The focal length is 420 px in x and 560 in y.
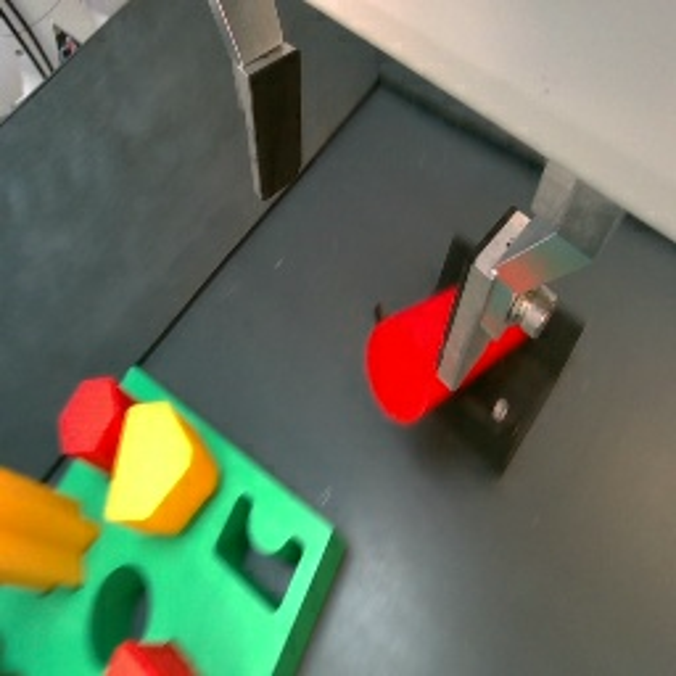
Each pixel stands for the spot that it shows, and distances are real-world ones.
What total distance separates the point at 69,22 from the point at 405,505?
0.59 meters

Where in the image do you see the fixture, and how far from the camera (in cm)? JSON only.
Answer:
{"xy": [518, 410], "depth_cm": 33.2}

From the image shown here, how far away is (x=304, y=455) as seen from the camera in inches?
14.50

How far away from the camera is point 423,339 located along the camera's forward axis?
0.24 metres

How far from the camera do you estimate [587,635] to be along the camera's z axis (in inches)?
10.79

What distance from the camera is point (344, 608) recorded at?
315 mm

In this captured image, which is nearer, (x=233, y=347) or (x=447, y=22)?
(x=447, y=22)

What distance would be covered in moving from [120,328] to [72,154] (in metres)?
0.14

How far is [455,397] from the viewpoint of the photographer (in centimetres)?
30.1

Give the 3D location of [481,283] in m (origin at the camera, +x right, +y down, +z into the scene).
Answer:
(0.040, -0.011, 0.108)

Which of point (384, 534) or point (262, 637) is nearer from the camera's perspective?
point (262, 637)

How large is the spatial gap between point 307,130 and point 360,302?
0.609 ft

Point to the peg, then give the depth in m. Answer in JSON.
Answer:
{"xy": [405, 365], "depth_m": 0.247}

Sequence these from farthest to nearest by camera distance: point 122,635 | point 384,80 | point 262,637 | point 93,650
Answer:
point 384,80 → point 122,635 → point 93,650 → point 262,637

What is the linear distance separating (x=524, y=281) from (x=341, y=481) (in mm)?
274

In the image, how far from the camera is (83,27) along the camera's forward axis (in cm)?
53.0

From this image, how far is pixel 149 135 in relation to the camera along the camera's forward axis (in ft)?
1.41

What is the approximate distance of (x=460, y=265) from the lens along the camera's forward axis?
0.37 meters

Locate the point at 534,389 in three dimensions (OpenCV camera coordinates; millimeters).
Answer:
(167, 30, 335)
